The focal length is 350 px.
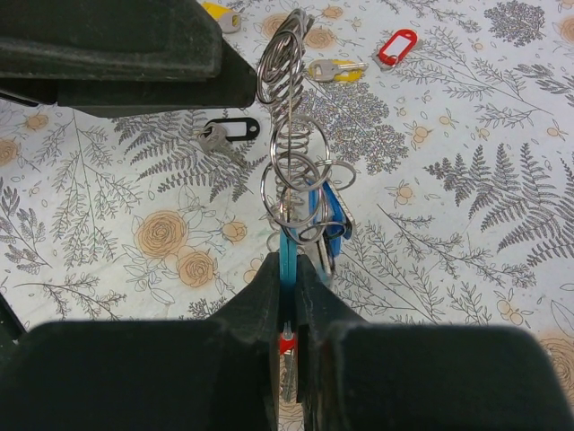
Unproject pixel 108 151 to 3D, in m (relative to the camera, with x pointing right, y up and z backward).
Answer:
(-0.158, 0.059, -0.303)

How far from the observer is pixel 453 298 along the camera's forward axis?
242 millimetres

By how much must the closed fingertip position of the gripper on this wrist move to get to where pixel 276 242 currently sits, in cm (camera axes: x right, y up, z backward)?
(-0.9, 0.1, -11.4)

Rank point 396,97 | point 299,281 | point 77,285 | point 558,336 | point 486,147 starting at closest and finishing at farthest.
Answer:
point 299,281, point 558,336, point 77,285, point 486,147, point 396,97

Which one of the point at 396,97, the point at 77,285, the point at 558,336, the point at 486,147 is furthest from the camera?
the point at 396,97

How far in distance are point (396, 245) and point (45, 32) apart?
232 mm

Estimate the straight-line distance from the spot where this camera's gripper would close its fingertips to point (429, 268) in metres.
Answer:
0.144

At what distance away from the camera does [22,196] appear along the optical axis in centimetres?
29.0

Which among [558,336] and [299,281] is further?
[558,336]

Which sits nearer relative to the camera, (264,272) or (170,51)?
(170,51)

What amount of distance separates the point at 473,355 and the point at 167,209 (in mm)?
273

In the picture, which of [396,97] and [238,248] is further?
[396,97]

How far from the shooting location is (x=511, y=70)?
316mm

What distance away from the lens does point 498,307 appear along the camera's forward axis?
0.239 m

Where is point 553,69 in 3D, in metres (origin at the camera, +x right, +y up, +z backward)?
(0.239, 0.136, -0.315)

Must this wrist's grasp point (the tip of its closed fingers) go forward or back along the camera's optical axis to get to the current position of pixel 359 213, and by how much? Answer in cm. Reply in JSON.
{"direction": "forward", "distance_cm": 12.1}

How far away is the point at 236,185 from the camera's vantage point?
284mm

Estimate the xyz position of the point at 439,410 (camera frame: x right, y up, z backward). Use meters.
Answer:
(0.012, -0.016, -0.029)

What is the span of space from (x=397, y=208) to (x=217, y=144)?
0.514 ft

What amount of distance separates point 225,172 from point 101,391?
267mm

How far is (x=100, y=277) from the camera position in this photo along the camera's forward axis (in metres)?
0.260

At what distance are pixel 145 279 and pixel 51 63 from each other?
19.8cm

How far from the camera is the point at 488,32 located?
0.336m

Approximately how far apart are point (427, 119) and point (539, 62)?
5.00 inches

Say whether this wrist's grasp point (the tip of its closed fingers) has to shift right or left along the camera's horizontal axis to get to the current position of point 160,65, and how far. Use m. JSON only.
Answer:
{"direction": "left", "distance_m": 0.030}

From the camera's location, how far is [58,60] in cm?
8.3

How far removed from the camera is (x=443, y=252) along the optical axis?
25.5 centimetres
